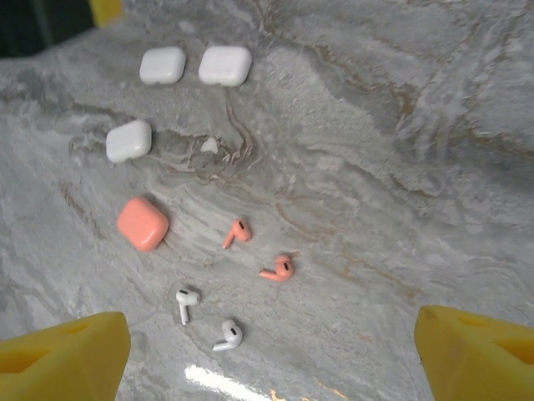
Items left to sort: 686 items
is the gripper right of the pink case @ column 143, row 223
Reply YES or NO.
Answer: YES.
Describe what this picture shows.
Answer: A gripper with yellow fingers is above a grey marbled surface that holds small earbud cases and loose earbuds, some white and some coral pink.
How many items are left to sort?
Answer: There are 686 items left to sort.
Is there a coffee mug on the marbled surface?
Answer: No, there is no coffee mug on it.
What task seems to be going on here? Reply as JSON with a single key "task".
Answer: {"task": "handling earbuds and their cases, possibly to put the earbuds away"}
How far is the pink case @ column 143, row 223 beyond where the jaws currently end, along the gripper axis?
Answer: Roughly 224 mm.
